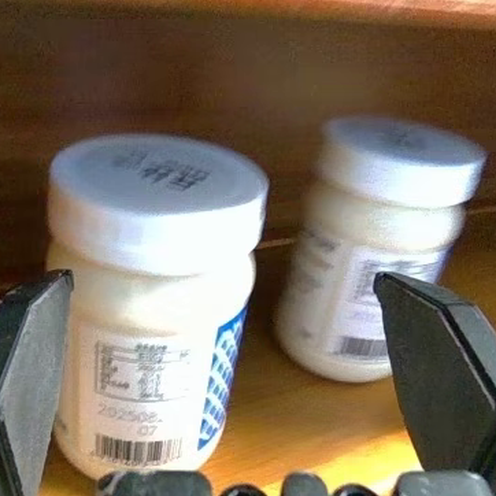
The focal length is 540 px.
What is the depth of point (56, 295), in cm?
10.0
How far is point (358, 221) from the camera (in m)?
0.21
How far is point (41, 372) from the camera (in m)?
0.09
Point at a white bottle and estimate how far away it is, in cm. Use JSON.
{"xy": [384, 211], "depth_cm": 20.4}
